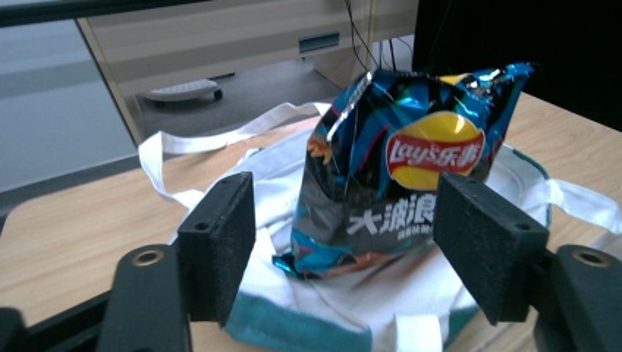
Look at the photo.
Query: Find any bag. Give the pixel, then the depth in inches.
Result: (396, 169), 7.5 in
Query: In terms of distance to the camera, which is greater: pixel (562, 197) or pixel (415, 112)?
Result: pixel (562, 197)
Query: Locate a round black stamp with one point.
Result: I can't answer that: there isn't a round black stamp in the photo.
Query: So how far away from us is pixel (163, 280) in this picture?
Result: ~2.3 in
